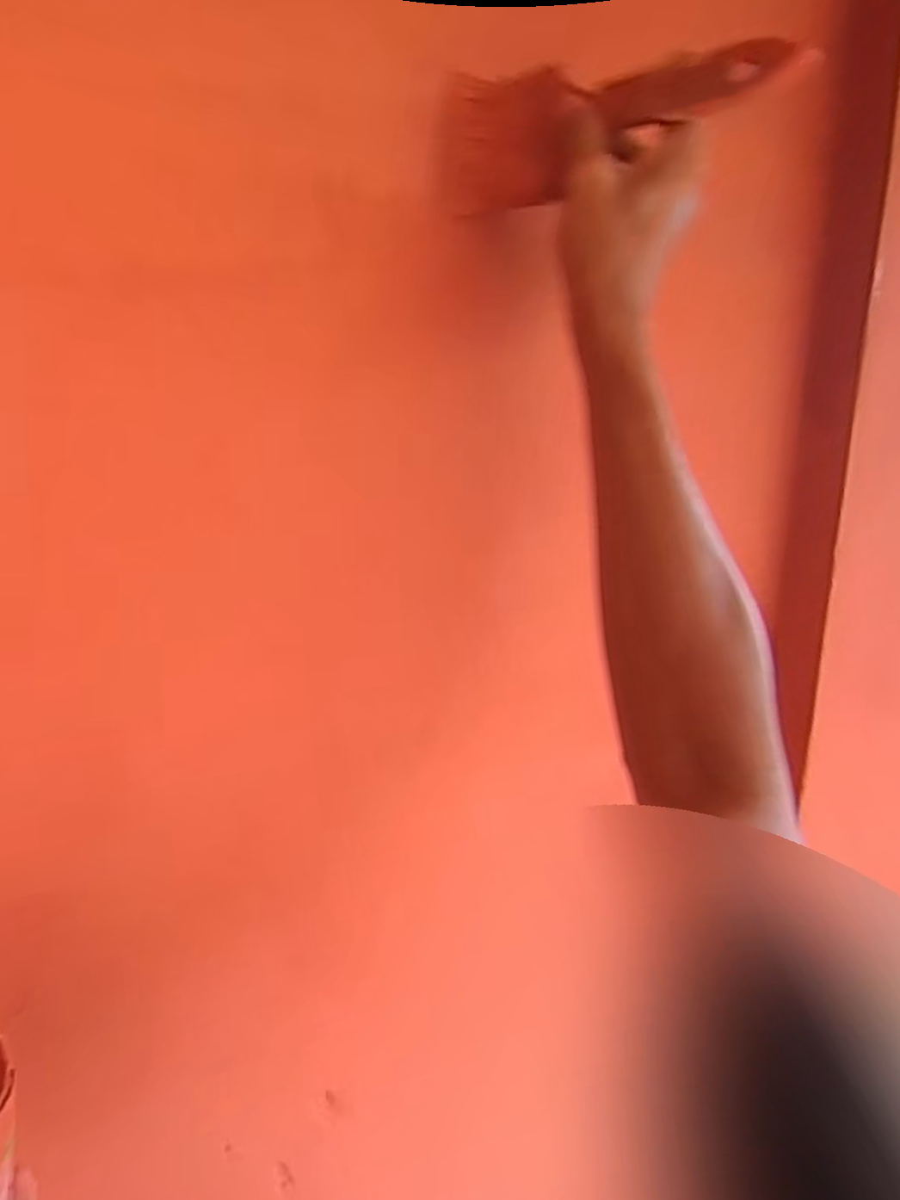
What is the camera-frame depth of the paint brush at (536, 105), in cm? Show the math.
Edges: (443, 128), (802, 58)
True span across the view ≈ 19.2 cm
Span in pixels = √((802 − 443)² + (128 − 58)²) = 366 px
Focal length ≈ 610 px
Depth = focal length × true span / span in pixels = 610 × 19.2 / 366 = 32.0 cm
